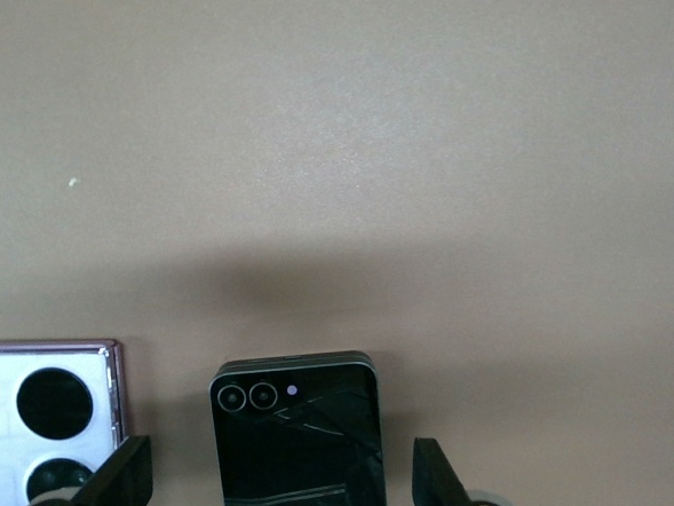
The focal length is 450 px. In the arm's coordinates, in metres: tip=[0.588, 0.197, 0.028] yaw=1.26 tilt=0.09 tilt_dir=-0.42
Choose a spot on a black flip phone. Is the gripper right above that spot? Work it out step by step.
Black flip phone: at (298, 450)
Going straight down, the gripper lands at: (287, 417)
Offset right in the picture ~ 0.005 m
Offset up in the picture ~ -0.015 m
Picture right, in the arm's axes = (cos(yaw), sin(yaw)) = (cos(1.26), sin(1.26)) = (0.306, 0.952)
Picture up, in the arm's axes = (-sin(yaw), cos(yaw)) = (-0.952, 0.306)
Move = offset right * picture right + offset up * picture up = 0.005 * (0.306, 0.952) + (-0.015) * (-0.952, 0.306) = (0.016, 0.000) m
Target = tip + move = (0.588, 0.197) + (0.016, 0.000) = (0.604, 0.197) m
Distance to move = sqrt(0.016**2 + 0.000**2) = 0.016 m
Lined up (within 0.02 m)? 0.016 < 0.02, so yes
